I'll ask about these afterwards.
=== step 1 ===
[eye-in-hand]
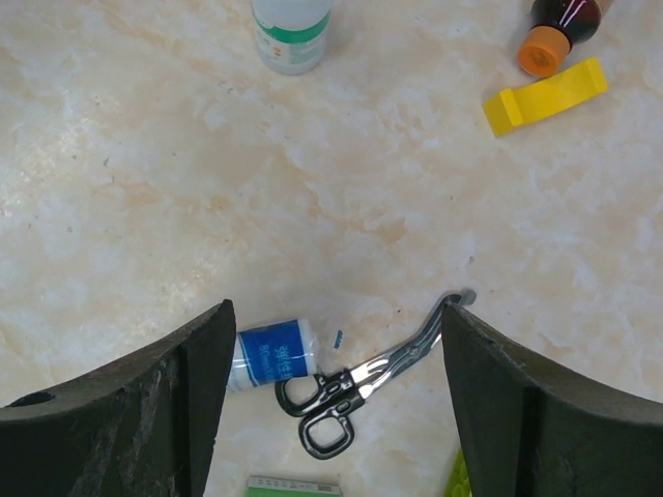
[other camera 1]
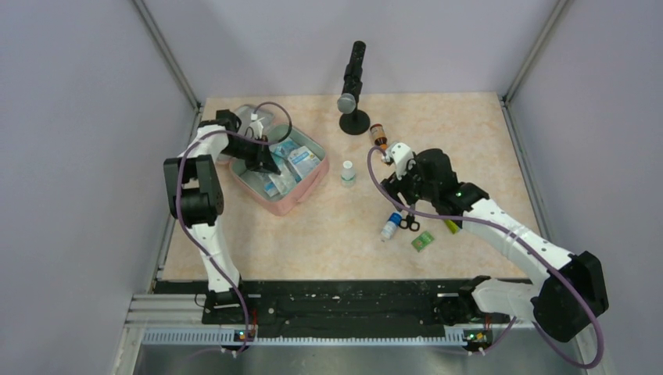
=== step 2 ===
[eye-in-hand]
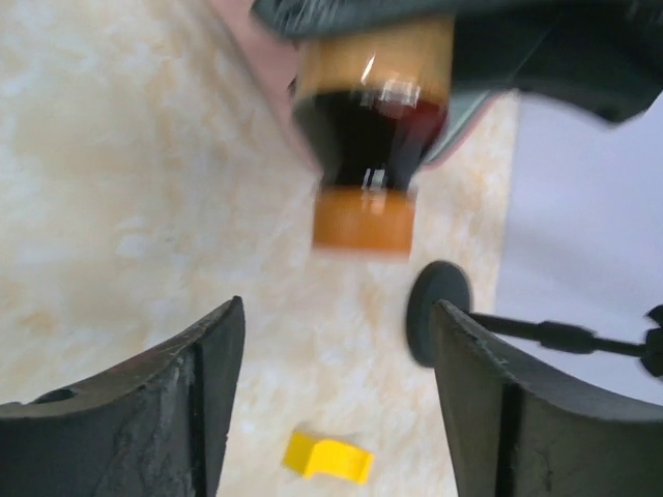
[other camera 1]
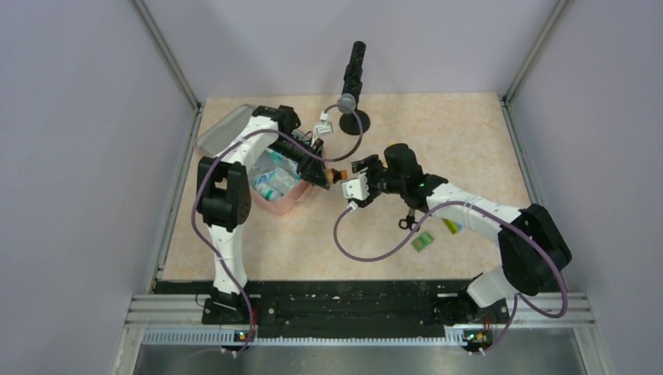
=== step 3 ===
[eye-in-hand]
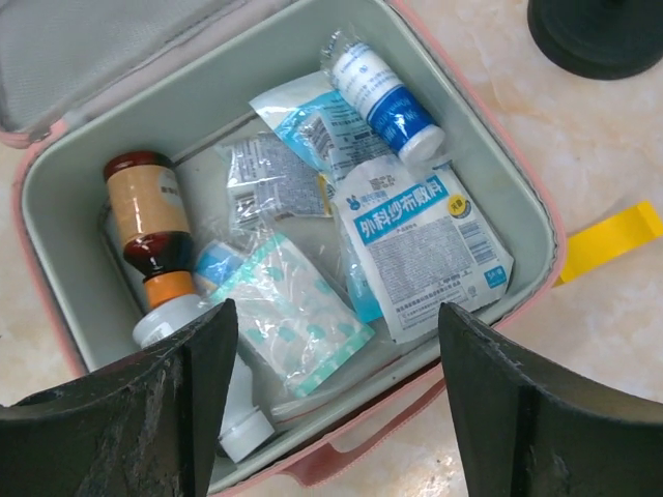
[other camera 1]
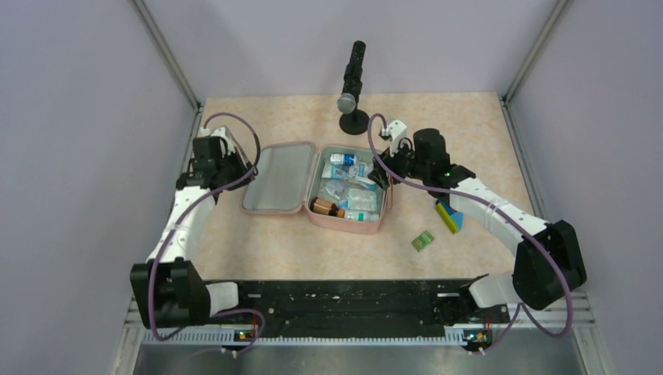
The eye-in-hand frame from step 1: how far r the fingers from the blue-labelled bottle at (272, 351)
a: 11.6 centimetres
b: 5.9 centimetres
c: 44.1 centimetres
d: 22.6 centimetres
a

